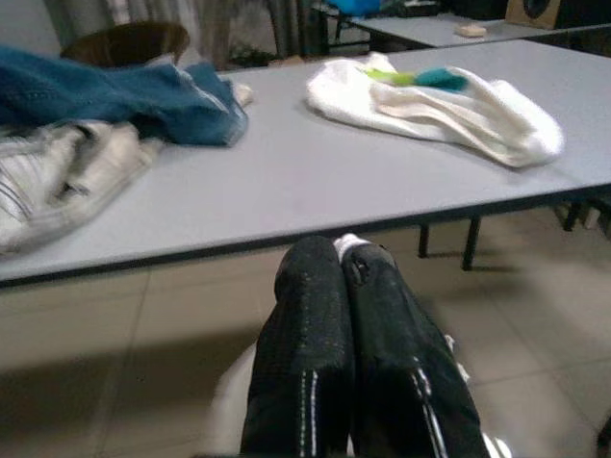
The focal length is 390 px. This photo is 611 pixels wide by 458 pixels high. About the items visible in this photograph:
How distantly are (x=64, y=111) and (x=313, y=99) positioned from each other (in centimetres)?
33.0

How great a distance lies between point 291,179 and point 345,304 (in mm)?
376

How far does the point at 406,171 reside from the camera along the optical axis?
431mm

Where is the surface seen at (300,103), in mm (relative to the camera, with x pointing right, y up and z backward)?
(-8, 213, -667)

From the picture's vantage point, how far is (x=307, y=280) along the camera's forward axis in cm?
7.1

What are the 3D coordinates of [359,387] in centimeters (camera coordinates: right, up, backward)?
(0.8, -2.5, -6.1)

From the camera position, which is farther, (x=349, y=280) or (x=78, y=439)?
(x=78, y=439)

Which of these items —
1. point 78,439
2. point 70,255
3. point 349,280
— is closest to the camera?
point 349,280

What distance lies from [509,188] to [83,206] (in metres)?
0.425

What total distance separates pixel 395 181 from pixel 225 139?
0.243 meters

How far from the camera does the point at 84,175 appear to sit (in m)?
0.408

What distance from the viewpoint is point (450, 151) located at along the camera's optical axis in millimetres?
458

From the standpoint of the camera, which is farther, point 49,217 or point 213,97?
point 213,97

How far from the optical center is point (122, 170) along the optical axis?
0.452 metres

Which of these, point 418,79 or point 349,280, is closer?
point 349,280

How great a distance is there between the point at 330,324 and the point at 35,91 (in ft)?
1.741

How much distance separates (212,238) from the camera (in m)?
0.348

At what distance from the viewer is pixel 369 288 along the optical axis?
0.071 meters

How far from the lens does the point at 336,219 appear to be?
364 mm

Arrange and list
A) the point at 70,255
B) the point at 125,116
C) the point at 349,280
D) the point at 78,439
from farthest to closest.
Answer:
the point at 78,439
the point at 125,116
the point at 70,255
the point at 349,280

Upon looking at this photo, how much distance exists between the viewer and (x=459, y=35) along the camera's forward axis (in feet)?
3.587

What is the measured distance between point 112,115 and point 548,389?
109.3cm

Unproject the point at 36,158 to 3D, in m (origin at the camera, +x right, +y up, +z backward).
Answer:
(-0.264, 0.069, -0.384)
